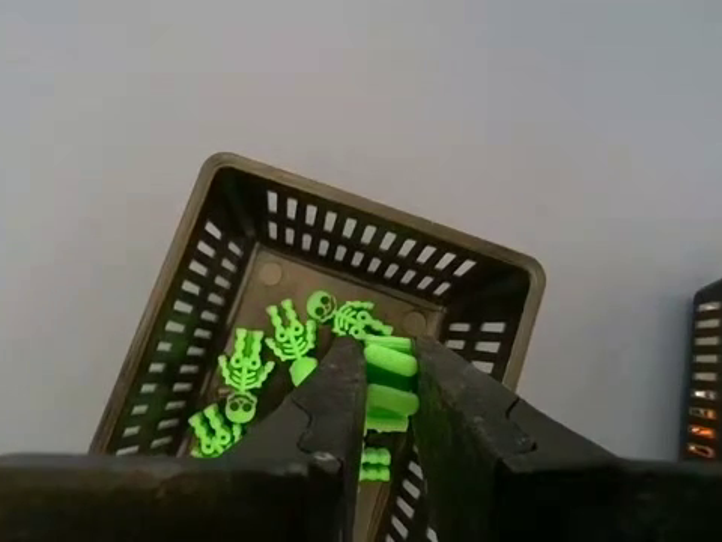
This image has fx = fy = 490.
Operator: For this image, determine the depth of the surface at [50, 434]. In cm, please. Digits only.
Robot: 17.7
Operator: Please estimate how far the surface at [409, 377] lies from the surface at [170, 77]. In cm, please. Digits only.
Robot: 17.9
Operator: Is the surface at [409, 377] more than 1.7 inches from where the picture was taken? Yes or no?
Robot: yes
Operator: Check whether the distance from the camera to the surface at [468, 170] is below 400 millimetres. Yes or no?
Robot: yes
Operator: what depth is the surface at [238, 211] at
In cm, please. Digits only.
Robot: 16.9
